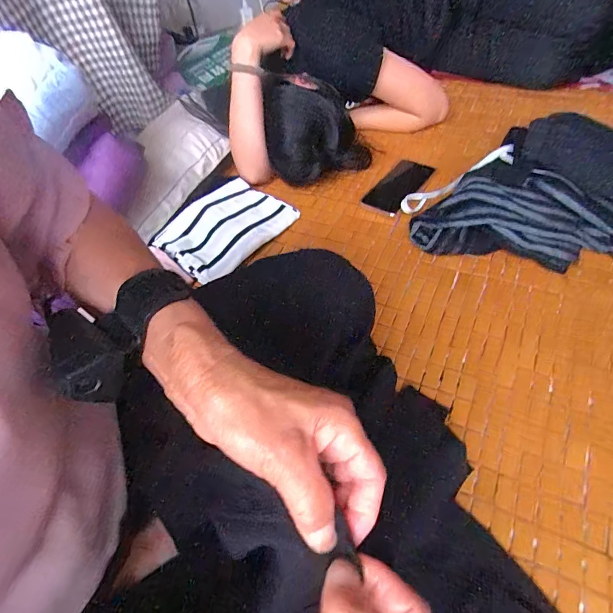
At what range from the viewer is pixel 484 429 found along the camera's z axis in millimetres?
441

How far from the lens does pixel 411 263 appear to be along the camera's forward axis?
24.37 inches

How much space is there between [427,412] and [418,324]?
136mm

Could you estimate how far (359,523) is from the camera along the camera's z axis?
0.20m

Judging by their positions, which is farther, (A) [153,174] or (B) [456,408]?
(A) [153,174]

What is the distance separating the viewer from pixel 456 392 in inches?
18.58

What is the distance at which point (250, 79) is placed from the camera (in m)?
0.68

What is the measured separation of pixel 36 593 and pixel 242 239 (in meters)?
0.51

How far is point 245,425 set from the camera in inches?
7.36

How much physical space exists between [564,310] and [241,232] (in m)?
0.50

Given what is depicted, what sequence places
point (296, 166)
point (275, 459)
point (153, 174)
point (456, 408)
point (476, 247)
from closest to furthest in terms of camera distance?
point (275, 459), point (456, 408), point (476, 247), point (153, 174), point (296, 166)

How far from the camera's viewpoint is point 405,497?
40.5cm

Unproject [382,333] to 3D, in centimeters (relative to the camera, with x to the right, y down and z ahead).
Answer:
(10.6, 3.7, 54.0)

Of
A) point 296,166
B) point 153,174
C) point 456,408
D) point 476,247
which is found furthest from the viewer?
point 296,166

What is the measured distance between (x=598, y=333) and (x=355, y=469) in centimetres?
47.6

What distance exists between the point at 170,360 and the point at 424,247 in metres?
0.51

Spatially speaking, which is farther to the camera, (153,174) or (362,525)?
(153,174)

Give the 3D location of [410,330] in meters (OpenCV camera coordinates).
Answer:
(0.145, 0.033, 0.539)

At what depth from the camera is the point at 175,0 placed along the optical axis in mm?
1445

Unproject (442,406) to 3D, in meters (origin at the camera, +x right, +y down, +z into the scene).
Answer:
(0.163, 0.120, 0.461)

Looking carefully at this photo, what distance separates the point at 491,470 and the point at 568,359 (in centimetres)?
19.0

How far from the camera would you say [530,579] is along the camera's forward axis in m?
0.35
